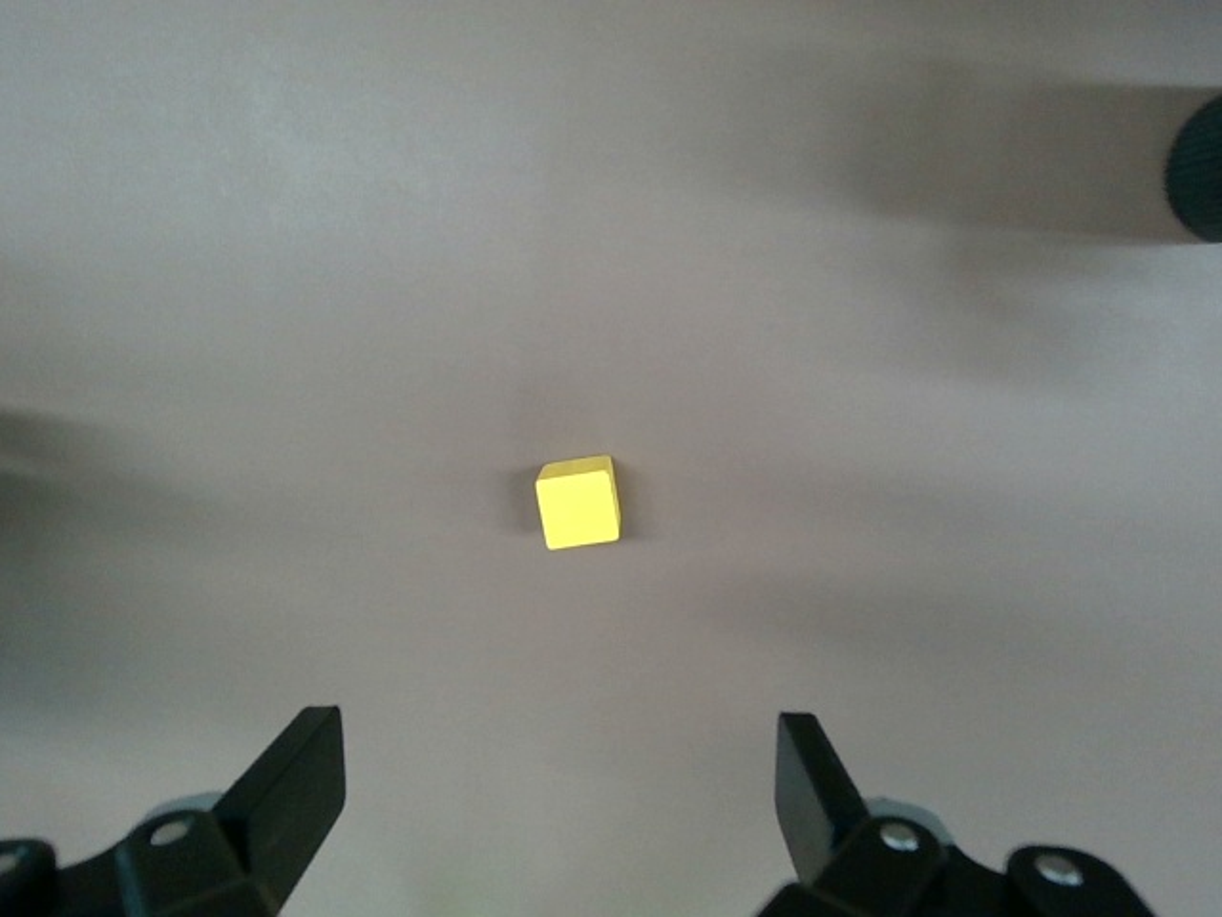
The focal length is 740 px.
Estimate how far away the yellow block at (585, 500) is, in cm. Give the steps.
Real span: about 5.1 cm
Opposite edges: (541, 508), (616, 496)
Span in pixels = sqrt((616 - 541)^2 + (508 - 496)^2) = 76 px
Distance from the camera = focal length * real span / span in pixels = 740 * 5.1 / 76 = 49.7 cm
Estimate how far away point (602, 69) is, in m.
0.47
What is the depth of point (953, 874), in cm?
10.2
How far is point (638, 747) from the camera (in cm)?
58.8
